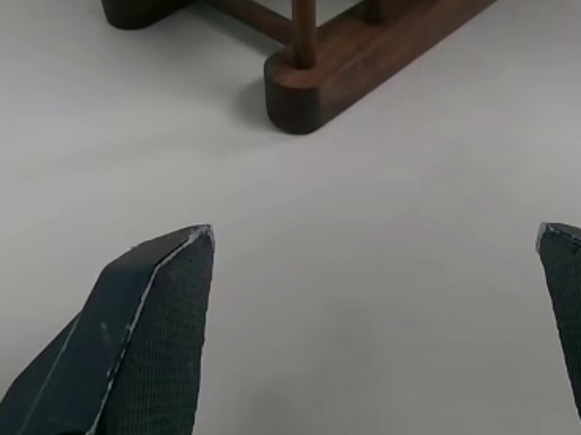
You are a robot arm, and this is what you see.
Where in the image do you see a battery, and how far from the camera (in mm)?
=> Not in view
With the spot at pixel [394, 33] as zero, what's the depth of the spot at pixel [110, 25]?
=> 36 millimeters
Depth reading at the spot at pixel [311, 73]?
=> 212 millimeters
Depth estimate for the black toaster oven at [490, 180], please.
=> Not in the image
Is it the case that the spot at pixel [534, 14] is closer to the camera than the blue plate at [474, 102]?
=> No blue plate visible
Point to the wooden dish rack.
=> [338, 49]
